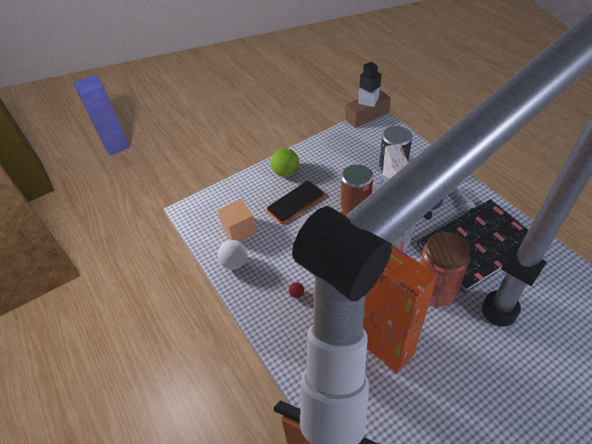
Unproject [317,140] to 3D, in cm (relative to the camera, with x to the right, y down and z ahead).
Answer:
(6.0, -23.1, 135.5)

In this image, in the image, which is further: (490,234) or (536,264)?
(490,234)

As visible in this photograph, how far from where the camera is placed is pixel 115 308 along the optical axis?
2078 mm

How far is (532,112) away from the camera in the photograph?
404 mm

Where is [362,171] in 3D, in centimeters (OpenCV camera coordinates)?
(15.3, -11.7, 111.0)

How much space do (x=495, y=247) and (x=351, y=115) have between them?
55.0cm

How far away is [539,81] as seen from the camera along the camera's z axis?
1.329 ft

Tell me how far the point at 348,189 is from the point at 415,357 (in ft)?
1.29

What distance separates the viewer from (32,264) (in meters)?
2.01

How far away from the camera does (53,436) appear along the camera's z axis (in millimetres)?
1749

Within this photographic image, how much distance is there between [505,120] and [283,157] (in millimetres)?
855

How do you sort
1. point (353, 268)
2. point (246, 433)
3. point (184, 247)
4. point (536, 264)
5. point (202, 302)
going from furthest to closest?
point (184, 247)
point (202, 302)
point (246, 433)
point (536, 264)
point (353, 268)

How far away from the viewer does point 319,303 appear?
37.1 cm

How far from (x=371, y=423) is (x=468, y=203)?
56.4cm

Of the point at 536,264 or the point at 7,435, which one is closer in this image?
the point at 536,264

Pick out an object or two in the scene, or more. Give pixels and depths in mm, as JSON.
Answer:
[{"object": "cube", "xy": [370, 69], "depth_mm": 1267}, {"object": "block", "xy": [237, 220], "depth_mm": 1098}, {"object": "book", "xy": [484, 240], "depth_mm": 1077}, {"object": "phone", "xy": [294, 202], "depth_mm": 1198}]

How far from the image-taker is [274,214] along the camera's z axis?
3.858 ft

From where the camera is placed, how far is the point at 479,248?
1.06 metres
